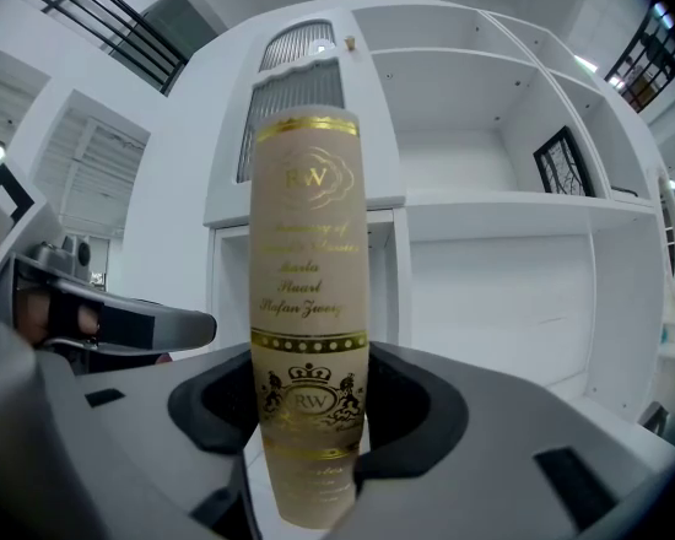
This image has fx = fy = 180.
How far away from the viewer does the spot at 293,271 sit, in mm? 72mm
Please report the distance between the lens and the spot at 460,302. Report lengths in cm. 40.5cm
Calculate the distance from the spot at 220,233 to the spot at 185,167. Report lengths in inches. 27.2in
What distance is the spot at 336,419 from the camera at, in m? 0.078m
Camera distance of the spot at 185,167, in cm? 58.3cm
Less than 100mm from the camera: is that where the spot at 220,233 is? nope
